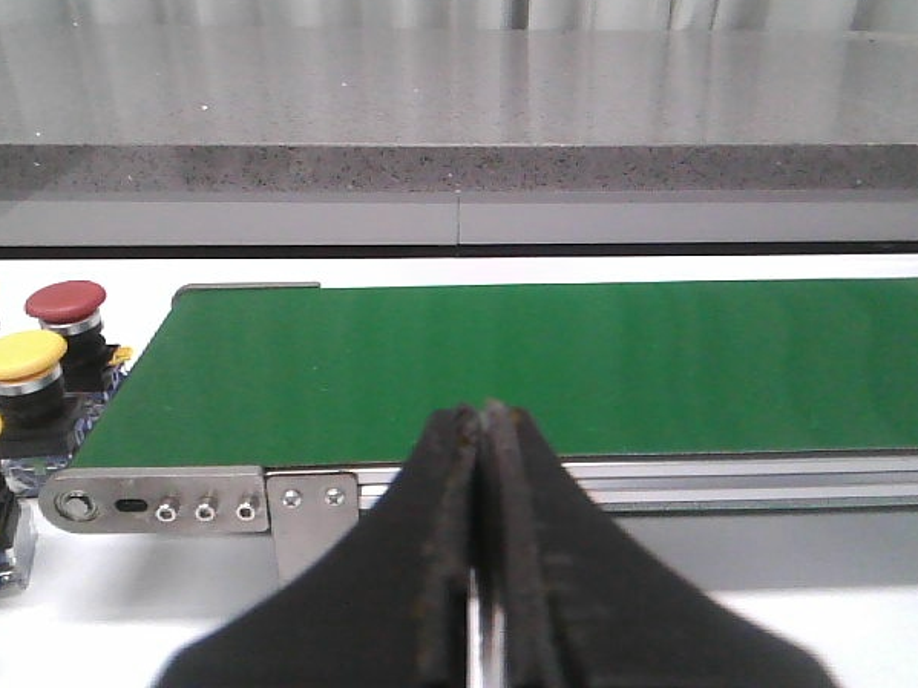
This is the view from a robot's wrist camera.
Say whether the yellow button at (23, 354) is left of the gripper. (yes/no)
yes

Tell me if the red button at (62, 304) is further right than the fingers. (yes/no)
no

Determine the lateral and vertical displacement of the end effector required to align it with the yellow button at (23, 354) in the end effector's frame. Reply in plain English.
To center the yellow button at (23, 354) on the tool axis, the gripper moves 20.1 cm left and 7.7 cm down.

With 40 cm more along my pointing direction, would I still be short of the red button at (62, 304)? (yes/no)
no

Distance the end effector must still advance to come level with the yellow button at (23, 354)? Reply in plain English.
To be level with the yellow button at (23, 354), the gripper must still advance 21.8 cm.

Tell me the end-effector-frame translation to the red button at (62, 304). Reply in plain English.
Measured from the fingertips in the gripper frame, the red button at (62, 304) lies 20.8 cm left, 7.2 cm down and 26.8 cm forward.

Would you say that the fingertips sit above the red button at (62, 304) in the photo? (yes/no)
No.

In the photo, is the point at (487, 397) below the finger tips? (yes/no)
No.

